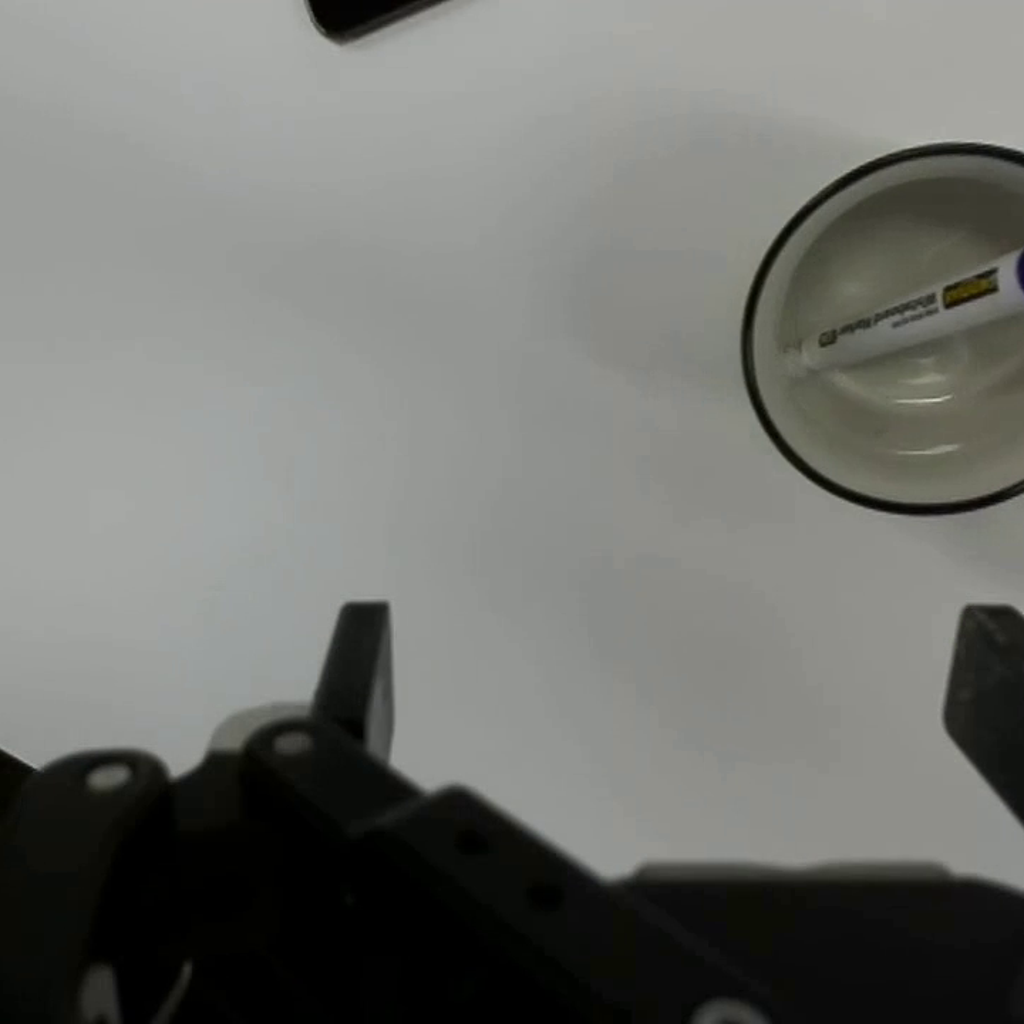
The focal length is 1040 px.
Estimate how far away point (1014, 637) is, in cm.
14.3
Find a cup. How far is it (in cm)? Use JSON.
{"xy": [928, 431], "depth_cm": 34.3}
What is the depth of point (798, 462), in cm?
29.4
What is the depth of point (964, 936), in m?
0.09
